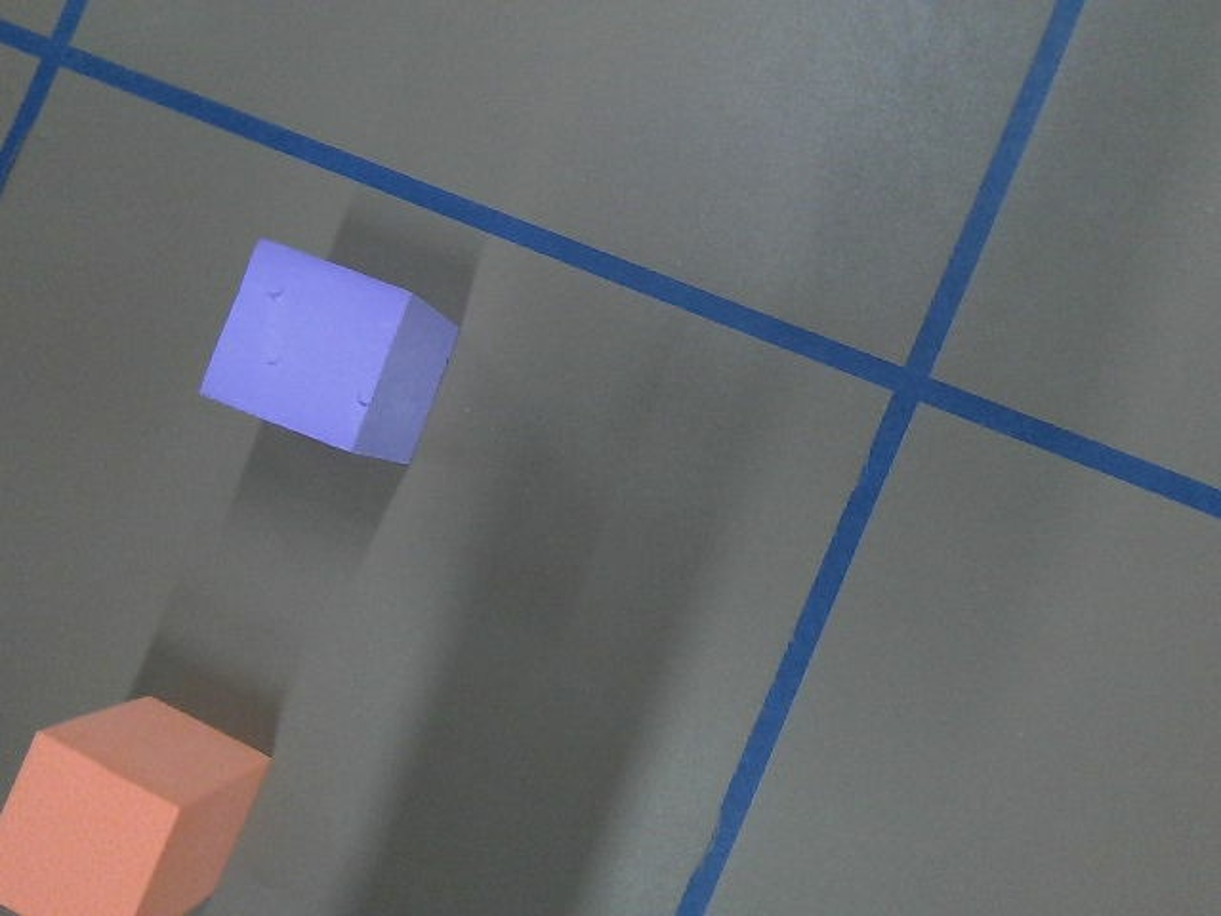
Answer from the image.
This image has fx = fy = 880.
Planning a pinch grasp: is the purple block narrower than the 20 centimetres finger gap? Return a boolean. true
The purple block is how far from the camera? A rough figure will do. The depth is 31 centimetres.
